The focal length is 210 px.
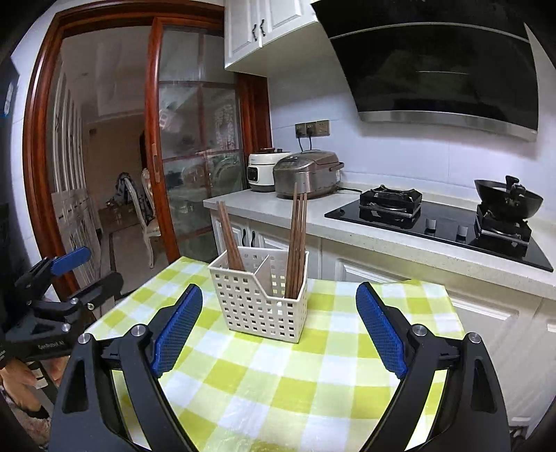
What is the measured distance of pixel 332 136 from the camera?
1141mm

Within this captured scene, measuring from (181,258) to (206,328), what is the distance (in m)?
0.374

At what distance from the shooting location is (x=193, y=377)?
27.0cm

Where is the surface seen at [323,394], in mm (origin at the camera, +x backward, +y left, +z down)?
(-239, -63, 238)

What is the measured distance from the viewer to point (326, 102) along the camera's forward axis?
1081mm

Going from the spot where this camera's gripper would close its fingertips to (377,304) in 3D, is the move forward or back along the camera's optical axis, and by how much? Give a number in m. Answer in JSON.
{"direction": "back", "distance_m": 0.032}

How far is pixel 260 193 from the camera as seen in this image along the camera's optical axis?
1.216m

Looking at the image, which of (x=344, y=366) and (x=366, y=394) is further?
(x=344, y=366)

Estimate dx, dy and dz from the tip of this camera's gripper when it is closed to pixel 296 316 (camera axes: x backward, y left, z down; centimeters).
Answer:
(-18.5, -2.4, 9.7)

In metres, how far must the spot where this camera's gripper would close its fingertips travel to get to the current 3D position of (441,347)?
0.097

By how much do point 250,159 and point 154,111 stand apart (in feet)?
2.182

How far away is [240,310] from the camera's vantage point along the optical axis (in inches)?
13.65

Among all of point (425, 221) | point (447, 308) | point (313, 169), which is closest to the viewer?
point (447, 308)

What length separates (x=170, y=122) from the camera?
3.469 feet

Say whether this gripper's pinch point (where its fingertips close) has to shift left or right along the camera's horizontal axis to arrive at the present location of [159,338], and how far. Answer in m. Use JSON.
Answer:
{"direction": "left", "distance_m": 0.053}

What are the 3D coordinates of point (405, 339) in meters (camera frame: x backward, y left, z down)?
(-0.072, -0.054, 0.047)

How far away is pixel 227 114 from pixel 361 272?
1343 millimetres

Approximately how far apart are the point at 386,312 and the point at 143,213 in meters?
2.511

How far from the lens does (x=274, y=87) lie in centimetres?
130.1

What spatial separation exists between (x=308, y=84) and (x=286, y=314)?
1322mm

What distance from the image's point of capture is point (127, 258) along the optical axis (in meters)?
2.404

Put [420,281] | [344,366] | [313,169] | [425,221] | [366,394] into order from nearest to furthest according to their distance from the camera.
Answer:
[366,394] < [344,366] < [420,281] < [425,221] < [313,169]

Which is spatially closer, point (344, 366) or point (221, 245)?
point (344, 366)

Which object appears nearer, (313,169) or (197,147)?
(313,169)

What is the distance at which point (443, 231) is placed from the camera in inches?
19.30

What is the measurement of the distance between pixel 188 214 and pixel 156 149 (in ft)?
1.540

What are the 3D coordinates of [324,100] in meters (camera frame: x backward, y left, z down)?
(-1.086, -0.262, -0.765)
